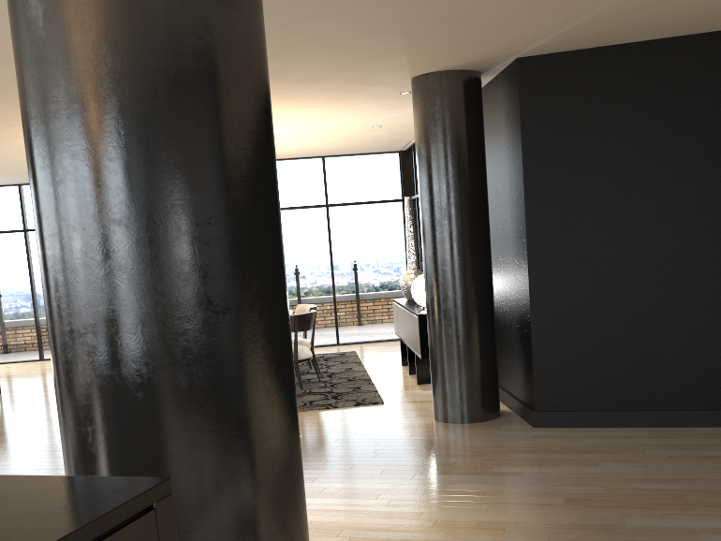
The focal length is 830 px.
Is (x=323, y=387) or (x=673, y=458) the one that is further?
(x=323, y=387)

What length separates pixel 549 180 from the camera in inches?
239

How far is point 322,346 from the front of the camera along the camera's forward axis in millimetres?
12091

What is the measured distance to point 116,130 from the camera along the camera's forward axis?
9.06ft

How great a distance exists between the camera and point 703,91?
5.71 m

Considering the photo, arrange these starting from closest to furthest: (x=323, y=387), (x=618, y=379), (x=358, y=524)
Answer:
(x=358, y=524) < (x=618, y=379) < (x=323, y=387)

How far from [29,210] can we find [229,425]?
1115 cm

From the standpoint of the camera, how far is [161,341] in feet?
9.20

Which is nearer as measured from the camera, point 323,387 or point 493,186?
point 493,186

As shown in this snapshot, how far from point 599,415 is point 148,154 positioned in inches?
170

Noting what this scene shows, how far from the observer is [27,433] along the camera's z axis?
7430 millimetres

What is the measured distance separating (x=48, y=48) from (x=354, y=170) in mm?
9348

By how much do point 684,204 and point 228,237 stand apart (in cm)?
397

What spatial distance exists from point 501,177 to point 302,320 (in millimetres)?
2807

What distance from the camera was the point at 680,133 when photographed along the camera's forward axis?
577 centimetres

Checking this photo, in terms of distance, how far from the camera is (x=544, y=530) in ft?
13.2

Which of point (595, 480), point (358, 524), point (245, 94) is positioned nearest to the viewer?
point (245, 94)

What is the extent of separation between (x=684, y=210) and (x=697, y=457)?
175 cm

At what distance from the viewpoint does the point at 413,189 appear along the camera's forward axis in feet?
38.7

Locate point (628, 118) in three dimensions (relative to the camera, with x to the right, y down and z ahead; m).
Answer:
(1.89, -1.06, 5.87)

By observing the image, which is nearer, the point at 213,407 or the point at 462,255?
the point at 213,407

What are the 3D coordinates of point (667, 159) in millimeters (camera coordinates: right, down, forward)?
(2143, -771, 5807)

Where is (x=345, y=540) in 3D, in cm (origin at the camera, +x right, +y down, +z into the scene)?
(-7, 137, 412)
